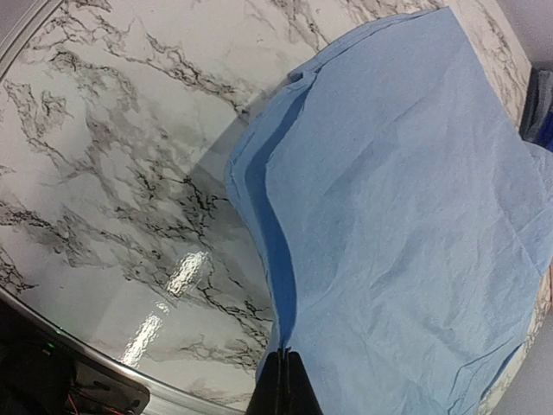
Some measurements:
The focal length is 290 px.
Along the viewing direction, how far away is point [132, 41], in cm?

17.2 cm

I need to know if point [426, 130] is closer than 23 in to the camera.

yes

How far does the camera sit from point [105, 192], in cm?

18.3 cm

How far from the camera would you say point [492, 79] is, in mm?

318 mm

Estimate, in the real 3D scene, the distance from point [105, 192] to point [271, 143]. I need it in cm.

13.0 cm

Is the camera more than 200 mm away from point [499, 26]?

yes

